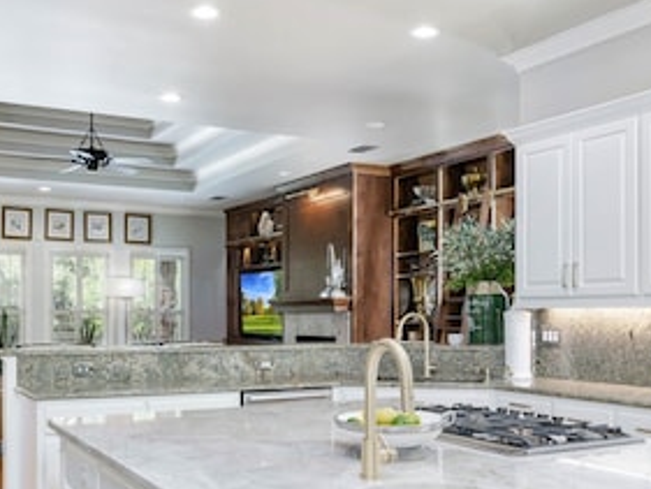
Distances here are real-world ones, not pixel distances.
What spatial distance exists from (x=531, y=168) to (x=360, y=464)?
287 cm

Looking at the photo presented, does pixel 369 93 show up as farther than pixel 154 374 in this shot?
Yes

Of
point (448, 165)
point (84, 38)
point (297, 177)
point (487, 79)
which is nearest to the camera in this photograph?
point (84, 38)

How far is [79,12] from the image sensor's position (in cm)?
395

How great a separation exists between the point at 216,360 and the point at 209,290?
25.1 ft

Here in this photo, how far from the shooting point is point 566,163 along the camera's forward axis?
167 inches

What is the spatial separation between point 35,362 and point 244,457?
7.92 feet

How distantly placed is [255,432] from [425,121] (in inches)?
166

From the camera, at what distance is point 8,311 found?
10503 mm

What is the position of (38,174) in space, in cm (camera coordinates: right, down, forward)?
(-329, -78, 905)

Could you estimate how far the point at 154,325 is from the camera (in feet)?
38.0

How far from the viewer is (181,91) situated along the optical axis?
5.35 m

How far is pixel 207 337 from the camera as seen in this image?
12166 millimetres

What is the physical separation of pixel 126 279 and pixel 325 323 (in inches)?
130

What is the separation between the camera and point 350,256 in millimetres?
8175

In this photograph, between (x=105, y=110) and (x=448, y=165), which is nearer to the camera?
(x=105, y=110)

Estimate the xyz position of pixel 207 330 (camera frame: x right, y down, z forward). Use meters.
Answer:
(-1.84, 1.34, 12.13)

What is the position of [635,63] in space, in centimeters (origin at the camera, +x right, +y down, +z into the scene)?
(155, -89, 406)

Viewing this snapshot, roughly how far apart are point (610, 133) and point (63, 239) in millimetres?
8599

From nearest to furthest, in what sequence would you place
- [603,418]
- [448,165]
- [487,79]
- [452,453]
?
[452,453]
[603,418]
[487,79]
[448,165]

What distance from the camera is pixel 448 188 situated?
24.5 ft

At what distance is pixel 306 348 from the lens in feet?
15.6

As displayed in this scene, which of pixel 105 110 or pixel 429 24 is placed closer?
pixel 429 24
